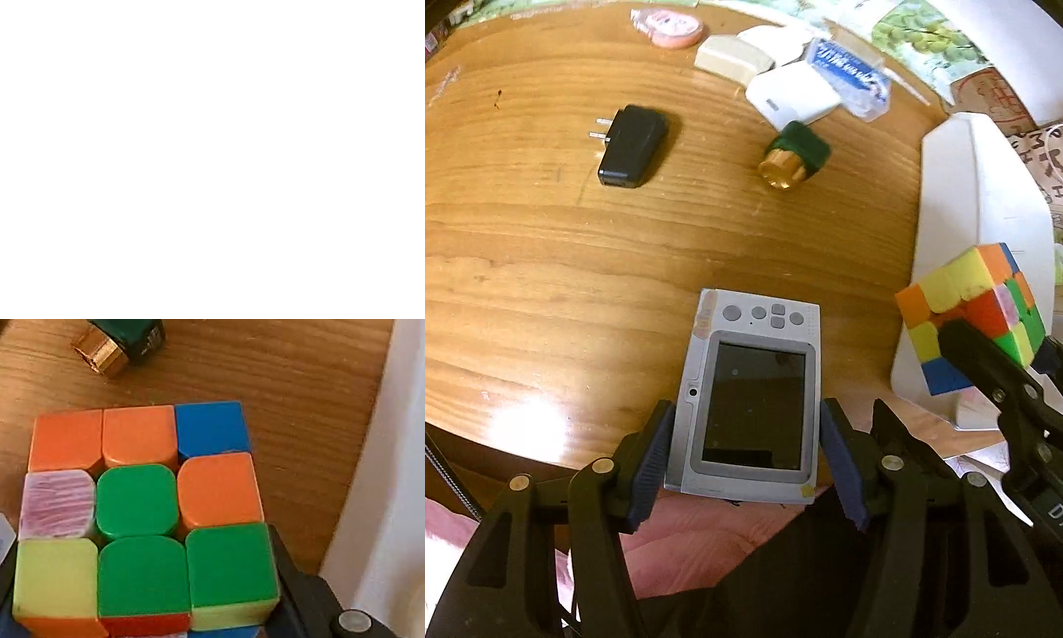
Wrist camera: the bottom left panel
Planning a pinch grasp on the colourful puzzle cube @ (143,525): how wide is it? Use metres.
0.018

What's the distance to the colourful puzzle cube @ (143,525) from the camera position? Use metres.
0.093

